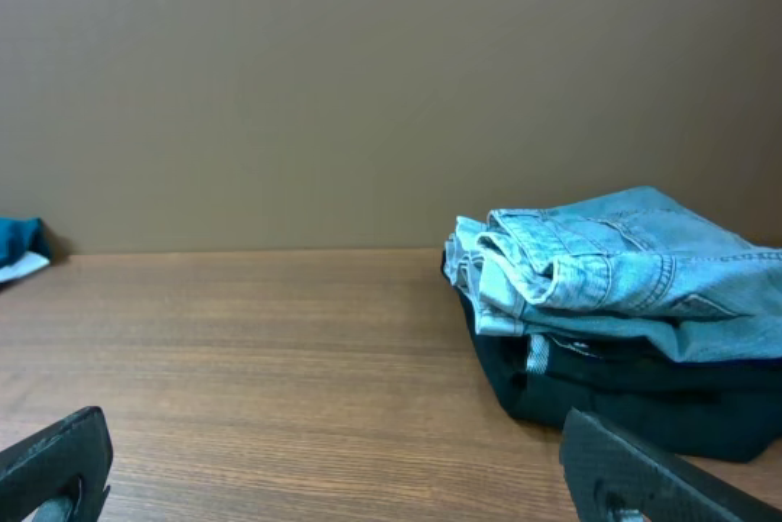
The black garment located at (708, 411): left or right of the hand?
Going by the photo, right.

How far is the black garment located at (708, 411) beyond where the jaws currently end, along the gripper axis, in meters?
Estimated 0.171 m.

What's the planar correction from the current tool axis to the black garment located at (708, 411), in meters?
Shift 0.242 m to the right and 0.150 m down.

